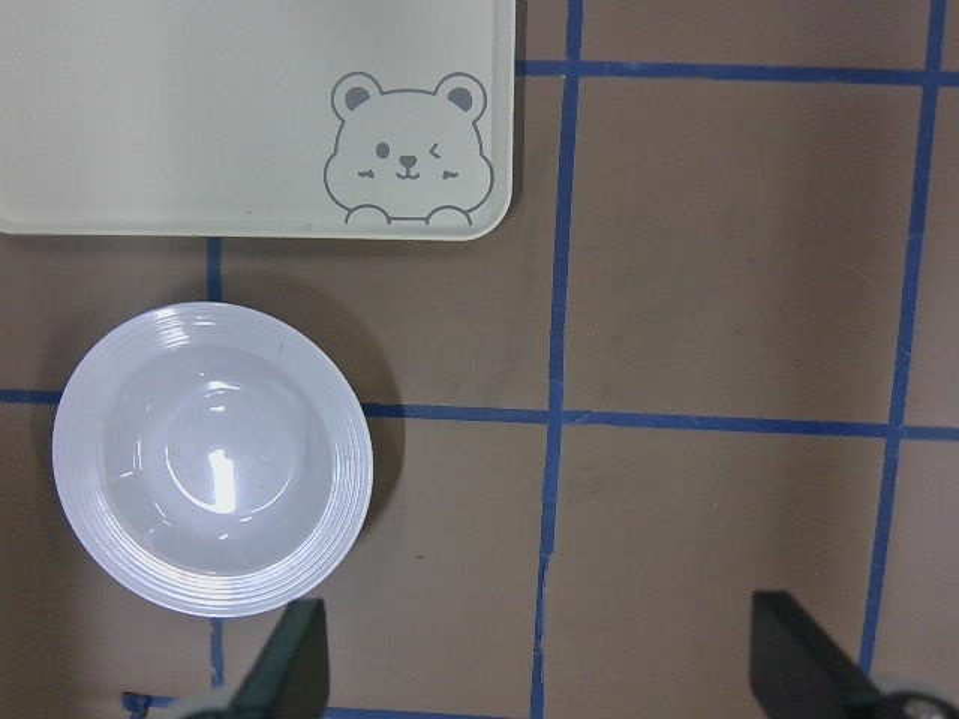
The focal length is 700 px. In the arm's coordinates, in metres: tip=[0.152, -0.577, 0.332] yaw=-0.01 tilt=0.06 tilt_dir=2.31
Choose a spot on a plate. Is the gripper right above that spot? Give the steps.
Plate: at (210, 457)
Where the gripper would land: (519, 406)
Offset right in the image ≈ -0.225 m
Offset up in the image ≈ -0.034 m
Image right, in the arm's axes = (cos(yaw), sin(yaw)) = (cos(-0.01), sin(-0.01)) = (1.000, -0.010)
Image up, in the arm's axes = (-sin(yaw), cos(yaw)) = (0.010, 1.000)
Move = offset right × image right + offset up × image up = -0.225 × (1.000, -0.010) + (-0.034) × (0.010, 1.000) = (-0.225, -0.032) m
New position = tip + move = (0.152, -0.577) + (-0.225, -0.032) = (-0.073, -0.609) m
Distance to move = √((-0.225)² + (-0.032)²) = 0.227 m
Lined up (within 0.02 m)? 0.227 ≥ 0.02, so no
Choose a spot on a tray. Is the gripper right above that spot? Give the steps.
Tray: at (180, 107)
Where the gripper would land: (519, 406)
Offset right in the image ≈ -0.227 m
Offset up in the image ≈ 0.212 m
Image right, in the arm's axes = (cos(yaw), sin(yaw)) = (cos(-0.01), sin(-0.01)) = (1.000, -0.010)
Image up, in the arm's axes = (-sin(yaw), cos(yaw)) = (0.010, 1.000)
Move = offset right × image right + offset up × image up = -0.227 × (1.000, -0.010) + 0.212 × (0.010, 1.000) = (-0.225, 0.214) m
New position = tip + move = (0.152, -0.577) + (-0.225, 0.214) = (-0.073, -0.363) m
Distance to move = √((-0.225)² + 0.214²) = 0.311 m
Lined up (within 0.02 m)? 0.311 ≥ 0.02, so no
